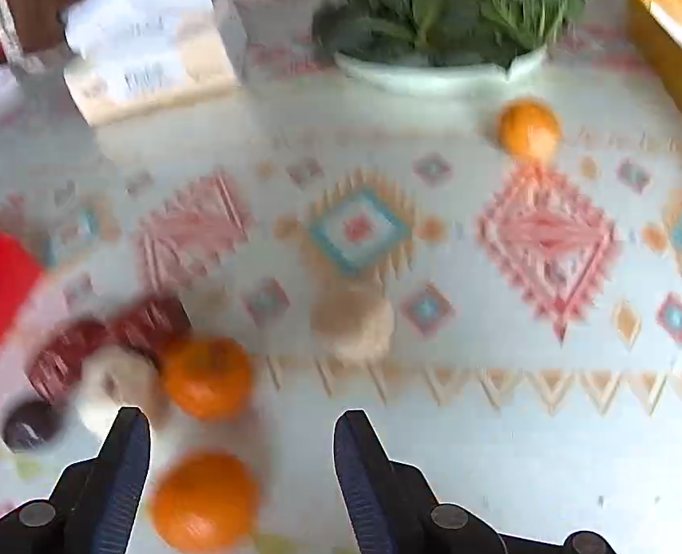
### I need to know which of the spot at (210, 95) and the spot at (386, 246) is farther from the camera.
The spot at (210, 95) is deeper.

### How far does the camera sit from the orange at (204, 503)? In millimetres, please.
134 mm, roughly.

### So how far away from us is the spot at (533, 196) in this picture? In millimetres, please.
Looks like 232 mm.

### How far off is the spot at (391, 132) from the spot at (533, 196)? In millimetres, please.
Looks like 95 mm.

